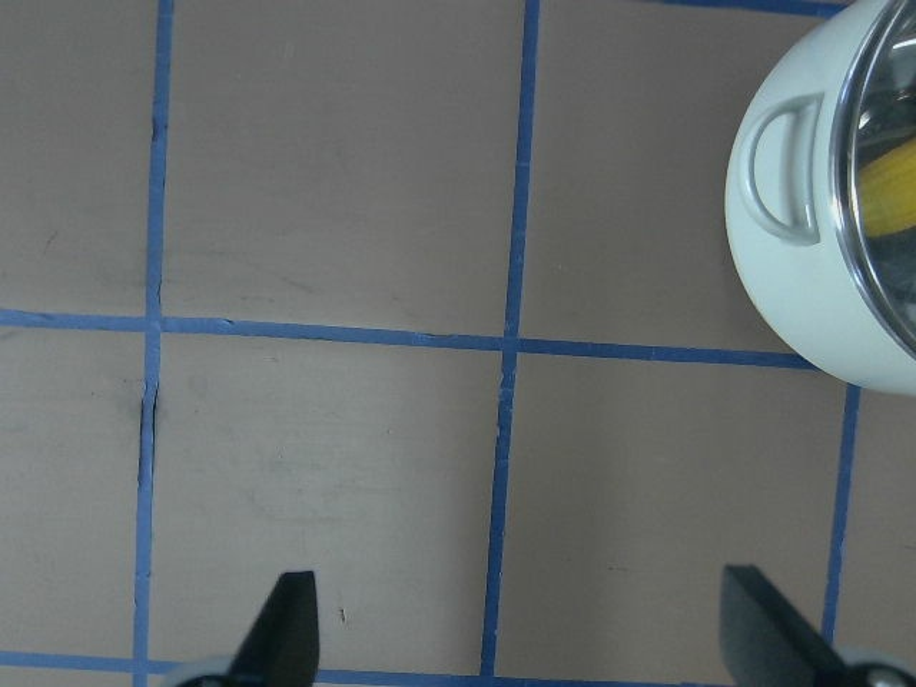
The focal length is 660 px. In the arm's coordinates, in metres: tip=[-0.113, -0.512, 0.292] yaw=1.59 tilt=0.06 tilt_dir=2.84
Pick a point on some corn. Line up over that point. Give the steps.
Corn: pixel (889, 178)
Where the gripper would land: (471, 410)
Gap right in the image ~ 0.236 m
Gap up in the image ~ 0.141 m
Image right, in the arm's axes = (cos(yaw), sin(yaw)) = (cos(1.59), sin(1.59)) = (-0.019, 1.000)
Image up, in the arm's axes = (-sin(yaw), cos(yaw)) = (-1.000, -0.019)
Move = gap right * image right + gap up * image up = 0.236 * (-0.019, 1.000) + 0.141 * (-1.000, -0.019) = (-0.145, 0.233) m
Goal = tip + move = (-0.113, -0.512) + (-0.145, 0.233) = (-0.258, -0.279) m
Distance to move = sqrt((-0.145)**2 + 0.233**2) = 0.274 m
Lined up before moving (within 0.02 m)? 0.274 >= 0.02, so no
